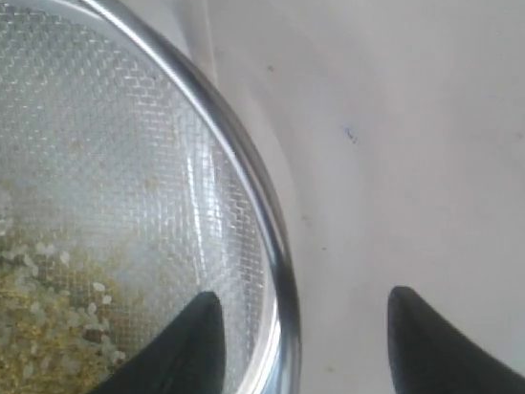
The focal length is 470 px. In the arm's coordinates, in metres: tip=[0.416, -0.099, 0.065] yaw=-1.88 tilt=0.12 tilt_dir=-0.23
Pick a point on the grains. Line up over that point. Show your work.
Grains: at (38, 325)
Spot straight below the gripper: (299, 253)
Gap right in the image ≈ -0.092 m
Gap up in the image ≈ -0.024 m
Image right, in the arm's axes = (cos(yaw), sin(yaw)) = (cos(-1.88), sin(-1.88)) = (-0.304, -0.953)
Image up, in the arm's axes = (-sin(yaw), cos(yaw)) = (0.953, -0.304)
Move = gap right · image right + gap up · image up = -0.092 · (-0.304, -0.953) + (-0.024) · (0.953, -0.304) = (0.005, 0.095) m
Target = tip + move = (0.416, -0.099) + (0.005, 0.095) = (0.421, -0.004) m
Distance to move = √(0.005² + 0.095²) = 0.095 m
Lined up already (within 0.02 m)? 0.095 ≥ 0.02, so no
